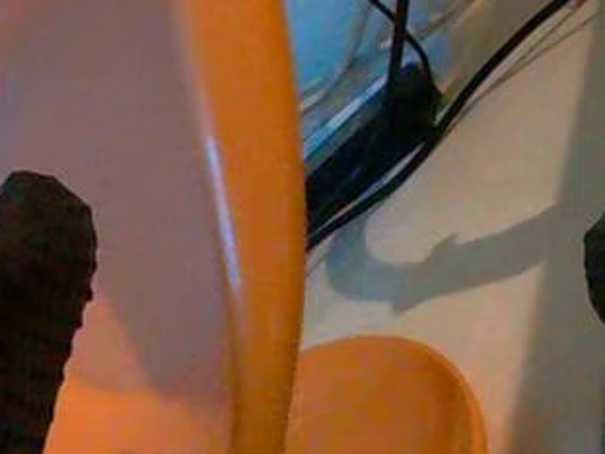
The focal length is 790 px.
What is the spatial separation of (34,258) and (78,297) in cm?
1.3

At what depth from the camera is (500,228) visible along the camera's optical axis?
0.923 ft

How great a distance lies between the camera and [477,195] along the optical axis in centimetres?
32.0

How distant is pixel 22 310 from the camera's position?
3.13 inches

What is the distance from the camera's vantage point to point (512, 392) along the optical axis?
21.5cm

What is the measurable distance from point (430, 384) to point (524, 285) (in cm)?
4.4

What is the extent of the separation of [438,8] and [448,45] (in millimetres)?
24

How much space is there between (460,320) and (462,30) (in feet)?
0.760

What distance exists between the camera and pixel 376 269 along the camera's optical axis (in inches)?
14.00

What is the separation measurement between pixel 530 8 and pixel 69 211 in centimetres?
36.1

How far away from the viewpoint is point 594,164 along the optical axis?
25.9cm

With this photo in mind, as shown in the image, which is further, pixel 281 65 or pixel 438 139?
pixel 438 139

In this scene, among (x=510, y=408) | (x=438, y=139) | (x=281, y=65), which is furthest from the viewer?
(x=438, y=139)

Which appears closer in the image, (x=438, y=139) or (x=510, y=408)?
(x=510, y=408)

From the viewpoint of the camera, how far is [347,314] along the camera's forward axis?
1.135ft

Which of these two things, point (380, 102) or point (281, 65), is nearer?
point (281, 65)

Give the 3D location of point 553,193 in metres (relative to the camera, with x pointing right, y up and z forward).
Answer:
(0.087, 0.012, 0.266)

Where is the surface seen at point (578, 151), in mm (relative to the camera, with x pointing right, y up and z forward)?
(98, 27, 273)

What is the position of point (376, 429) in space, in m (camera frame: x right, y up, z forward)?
(0.022, -0.060, 0.238)

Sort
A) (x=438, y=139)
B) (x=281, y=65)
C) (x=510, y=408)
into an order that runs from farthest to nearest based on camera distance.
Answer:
(x=438, y=139) → (x=510, y=408) → (x=281, y=65)

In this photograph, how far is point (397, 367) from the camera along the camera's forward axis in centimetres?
25.0

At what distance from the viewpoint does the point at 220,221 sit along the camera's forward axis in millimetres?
75
